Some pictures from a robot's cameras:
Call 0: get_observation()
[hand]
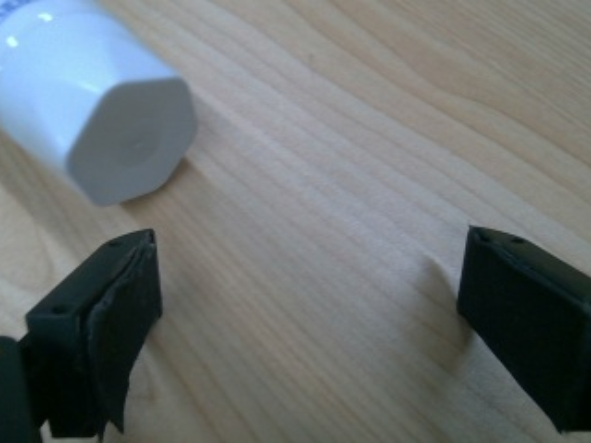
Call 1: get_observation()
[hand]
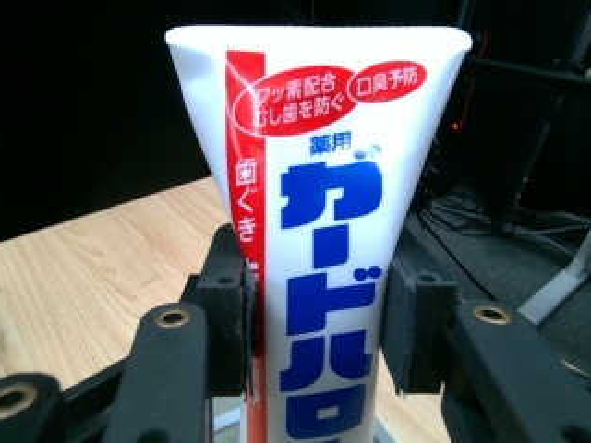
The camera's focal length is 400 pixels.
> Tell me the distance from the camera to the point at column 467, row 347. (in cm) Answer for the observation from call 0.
10.5 cm.
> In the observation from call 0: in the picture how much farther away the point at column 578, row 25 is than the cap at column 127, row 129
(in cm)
5.5 cm.
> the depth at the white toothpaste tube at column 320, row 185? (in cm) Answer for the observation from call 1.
7.5 cm.
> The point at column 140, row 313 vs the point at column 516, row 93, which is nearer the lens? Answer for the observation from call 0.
The point at column 140, row 313.
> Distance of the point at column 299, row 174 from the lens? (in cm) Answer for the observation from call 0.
11.8 cm.
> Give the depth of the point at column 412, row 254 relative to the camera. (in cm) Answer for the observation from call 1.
8.6 cm.
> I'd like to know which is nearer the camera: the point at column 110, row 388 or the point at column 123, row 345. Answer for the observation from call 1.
The point at column 110, row 388.
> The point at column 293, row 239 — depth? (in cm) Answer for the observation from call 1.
7.8 cm.
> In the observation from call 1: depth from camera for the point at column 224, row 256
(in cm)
8.2 cm.
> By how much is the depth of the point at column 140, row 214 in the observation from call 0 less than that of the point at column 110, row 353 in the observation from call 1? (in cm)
20.7 cm.
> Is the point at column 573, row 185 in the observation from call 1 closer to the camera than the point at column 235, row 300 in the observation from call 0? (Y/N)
N.
